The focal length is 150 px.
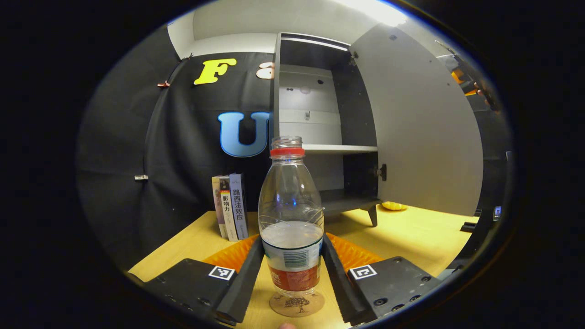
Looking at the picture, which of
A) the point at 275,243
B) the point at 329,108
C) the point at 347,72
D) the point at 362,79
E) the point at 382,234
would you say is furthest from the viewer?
the point at 329,108

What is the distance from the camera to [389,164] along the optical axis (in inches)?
15.41

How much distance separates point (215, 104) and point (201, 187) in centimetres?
57.3

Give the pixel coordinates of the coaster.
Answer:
(297, 304)

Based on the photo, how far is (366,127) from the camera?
507mm

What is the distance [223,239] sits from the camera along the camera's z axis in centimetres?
43.0

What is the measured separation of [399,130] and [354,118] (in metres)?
0.280

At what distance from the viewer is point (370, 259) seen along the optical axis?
3.06 inches

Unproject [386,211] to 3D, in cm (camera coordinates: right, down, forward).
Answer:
(47.9, 25.8, 59.3)

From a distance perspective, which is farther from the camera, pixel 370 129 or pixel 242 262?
pixel 370 129

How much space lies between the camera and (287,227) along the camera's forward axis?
0.353 ft

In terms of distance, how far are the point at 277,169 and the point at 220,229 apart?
481 millimetres

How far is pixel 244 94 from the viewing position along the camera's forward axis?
787 millimetres

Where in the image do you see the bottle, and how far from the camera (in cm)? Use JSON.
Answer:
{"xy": [291, 219], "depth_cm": 10.9}

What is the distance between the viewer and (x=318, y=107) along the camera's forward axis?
70.2 cm

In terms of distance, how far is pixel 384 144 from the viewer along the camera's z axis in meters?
0.407

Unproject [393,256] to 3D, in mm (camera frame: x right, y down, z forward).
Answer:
(283, 284, 255)

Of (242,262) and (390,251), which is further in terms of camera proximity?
(390,251)

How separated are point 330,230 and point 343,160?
373 mm
